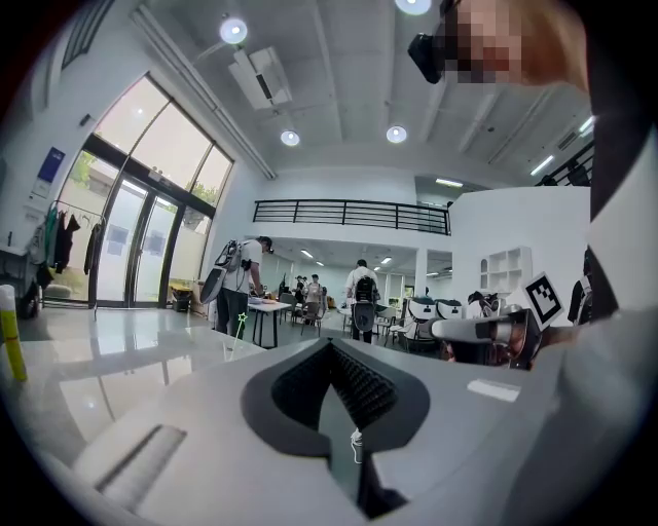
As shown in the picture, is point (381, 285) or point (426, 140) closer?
point (426, 140)

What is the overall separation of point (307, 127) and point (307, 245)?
12.695 ft

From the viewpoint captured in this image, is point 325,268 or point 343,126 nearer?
point 343,126

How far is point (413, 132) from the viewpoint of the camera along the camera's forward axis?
3657 millimetres

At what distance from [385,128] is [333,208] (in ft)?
10.16

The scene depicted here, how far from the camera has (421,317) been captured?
261.1 cm

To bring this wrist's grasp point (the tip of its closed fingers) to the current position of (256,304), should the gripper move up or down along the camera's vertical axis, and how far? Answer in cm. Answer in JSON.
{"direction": "down", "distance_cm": 49.2}

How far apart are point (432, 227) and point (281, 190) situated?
4.85 m

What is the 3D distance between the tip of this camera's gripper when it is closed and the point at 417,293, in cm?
409.3

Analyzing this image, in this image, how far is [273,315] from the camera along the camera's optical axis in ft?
6.76

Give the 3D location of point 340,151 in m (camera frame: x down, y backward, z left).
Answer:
(-3.676, -4.510, -0.398)

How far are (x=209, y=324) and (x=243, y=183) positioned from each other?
396.5cm

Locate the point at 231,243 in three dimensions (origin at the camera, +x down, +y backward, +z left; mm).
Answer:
(-214, -1645, 1134)

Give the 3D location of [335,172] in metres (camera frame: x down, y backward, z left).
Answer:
(-2.904, -4.586, -0.221)

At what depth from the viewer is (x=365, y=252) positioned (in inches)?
208.98

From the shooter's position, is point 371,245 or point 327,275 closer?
point 371,245

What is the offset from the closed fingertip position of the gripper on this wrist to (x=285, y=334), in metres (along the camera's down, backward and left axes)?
(1.383, -2.752, 0.869)

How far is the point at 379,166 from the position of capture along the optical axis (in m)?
4.28

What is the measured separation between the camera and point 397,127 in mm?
2930

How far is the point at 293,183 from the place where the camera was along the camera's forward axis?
4.75m

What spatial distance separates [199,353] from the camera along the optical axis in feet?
1.74

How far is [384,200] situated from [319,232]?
210.2 centimetres

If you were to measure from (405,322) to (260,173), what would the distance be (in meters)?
6.18

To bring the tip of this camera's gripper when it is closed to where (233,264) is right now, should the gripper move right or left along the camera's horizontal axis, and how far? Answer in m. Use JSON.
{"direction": "left", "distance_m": 1.074}

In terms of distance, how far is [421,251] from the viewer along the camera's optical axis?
12.027ft
